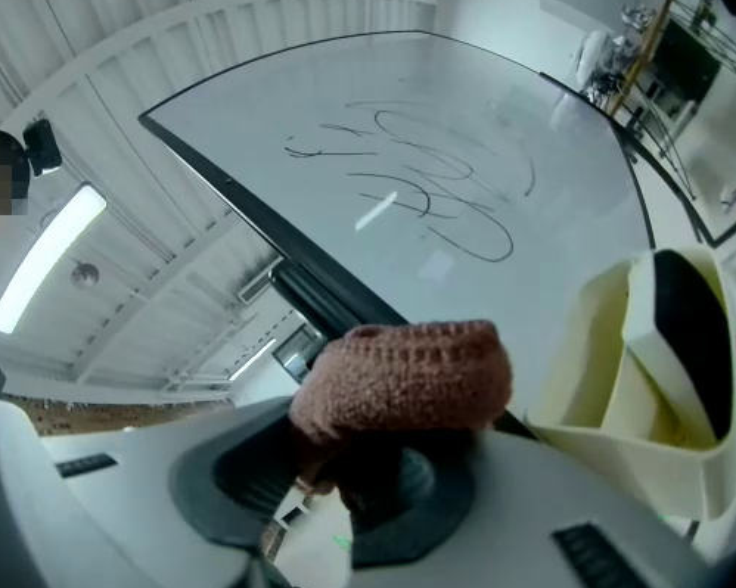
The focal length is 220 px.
Which sits in front relative to the camera, the surface at (267, 372) or the scribbled whiteboard located at (446, 158)?
A) the surface at (267, 372)
B) the scribbled whiteboard located at (446, 158)
B) the scribbled whiteboard located at (446, 158)
Who's farther from the camera here, the surface at (335, 162) or the surface at (257, 286)?
A) the surface at (257, 286)
B) the surface at (335, 162)
A) the surface at (257, 286)
The surface at (182, 257): how much farther than the surface at (313, 139)?
A) 1.41 metres
B) 0.98 metres
A) 1.41 metres
